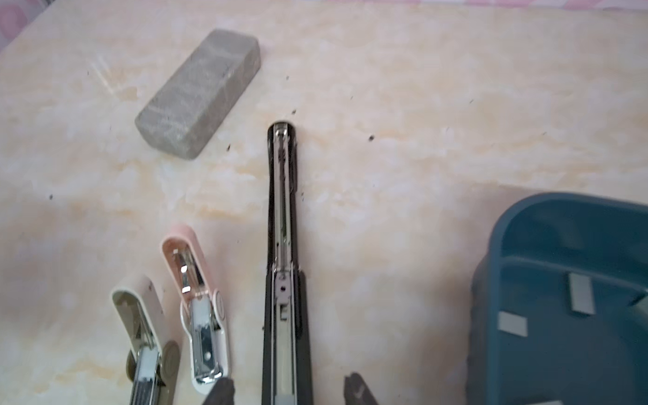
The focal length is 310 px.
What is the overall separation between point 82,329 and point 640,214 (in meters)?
0.39

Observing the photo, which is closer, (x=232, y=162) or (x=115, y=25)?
(x=232, y=162)

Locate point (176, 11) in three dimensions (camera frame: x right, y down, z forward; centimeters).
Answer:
(-22.9, -27.5, 46.6)

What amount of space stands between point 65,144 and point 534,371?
481 millimetres

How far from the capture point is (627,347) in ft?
0.74

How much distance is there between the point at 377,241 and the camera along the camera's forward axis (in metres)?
0.27

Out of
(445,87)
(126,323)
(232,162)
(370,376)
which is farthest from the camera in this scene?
(445,87)

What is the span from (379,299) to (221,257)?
135 millimetres

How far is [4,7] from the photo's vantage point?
0.49 m

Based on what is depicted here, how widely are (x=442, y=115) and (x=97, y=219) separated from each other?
361mm

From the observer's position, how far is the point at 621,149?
0.32 metres

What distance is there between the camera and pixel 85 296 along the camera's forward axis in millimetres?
244

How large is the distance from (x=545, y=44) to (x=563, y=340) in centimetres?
31.9

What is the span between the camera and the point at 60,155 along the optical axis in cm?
32.4

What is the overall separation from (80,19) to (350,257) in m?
0.56

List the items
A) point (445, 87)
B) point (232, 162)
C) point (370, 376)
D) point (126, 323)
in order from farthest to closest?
point (445, 87), point (232, 162), point (370, 376), point (126, 323)

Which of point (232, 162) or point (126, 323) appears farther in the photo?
point (232, 162)

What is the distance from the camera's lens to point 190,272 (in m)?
0.21

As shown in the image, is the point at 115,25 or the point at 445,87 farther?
the point at 115,25

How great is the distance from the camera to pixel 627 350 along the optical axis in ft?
0.74

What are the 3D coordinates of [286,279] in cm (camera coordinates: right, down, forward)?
(-2.9, 5.3, 22.5)

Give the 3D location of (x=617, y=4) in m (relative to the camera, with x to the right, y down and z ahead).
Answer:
(0.365, -0.233, 0.452)

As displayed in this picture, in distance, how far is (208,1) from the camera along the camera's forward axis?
47.6 centimetres
